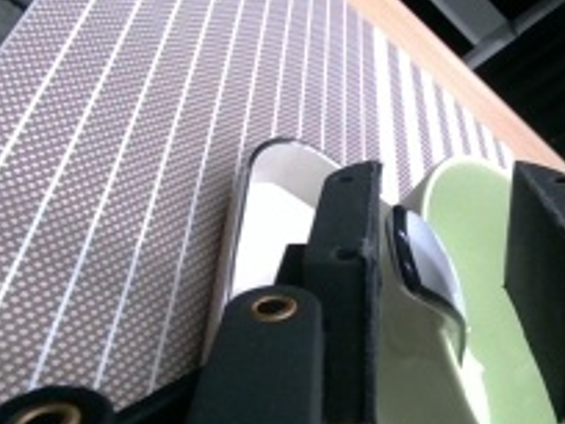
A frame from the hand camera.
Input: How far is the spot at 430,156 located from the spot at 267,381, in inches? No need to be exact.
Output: It's about 11 in.
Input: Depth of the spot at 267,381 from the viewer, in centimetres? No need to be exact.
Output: It's about 6 cm away.
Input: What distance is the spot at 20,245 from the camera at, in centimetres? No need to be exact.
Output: Roughly 15 cm from the viewpoint.
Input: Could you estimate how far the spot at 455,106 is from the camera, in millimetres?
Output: Its depth is about 396 mm.
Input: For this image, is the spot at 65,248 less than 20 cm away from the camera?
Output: yes
